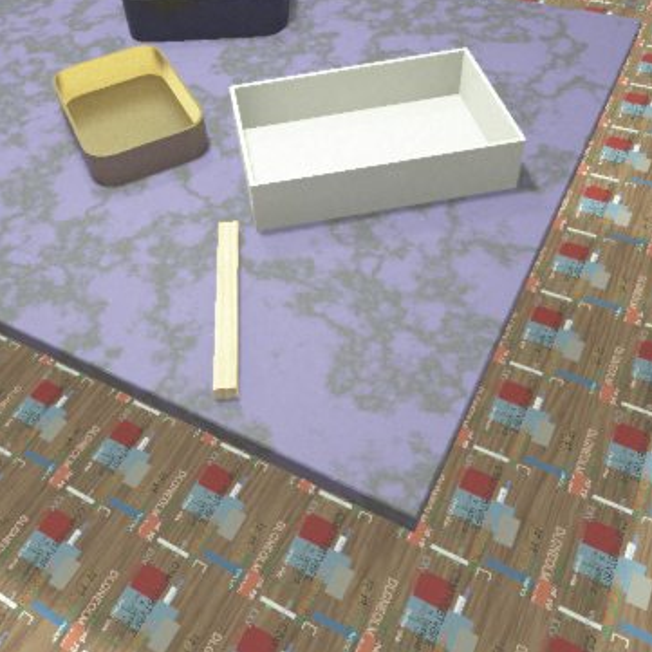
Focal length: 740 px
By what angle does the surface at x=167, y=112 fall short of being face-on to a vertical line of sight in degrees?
0
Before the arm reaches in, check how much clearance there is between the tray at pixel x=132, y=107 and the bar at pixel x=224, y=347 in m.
0.140
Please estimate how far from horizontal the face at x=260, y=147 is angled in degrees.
0
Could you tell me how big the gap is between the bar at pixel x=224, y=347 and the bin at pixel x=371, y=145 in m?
0.020
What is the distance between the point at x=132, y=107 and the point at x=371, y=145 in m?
0.341
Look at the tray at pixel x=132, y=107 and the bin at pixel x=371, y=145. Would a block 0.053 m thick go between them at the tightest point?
No.
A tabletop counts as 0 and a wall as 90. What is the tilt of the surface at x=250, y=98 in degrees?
90
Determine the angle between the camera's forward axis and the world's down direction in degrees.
38
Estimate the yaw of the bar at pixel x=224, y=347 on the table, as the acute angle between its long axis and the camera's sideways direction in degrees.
86
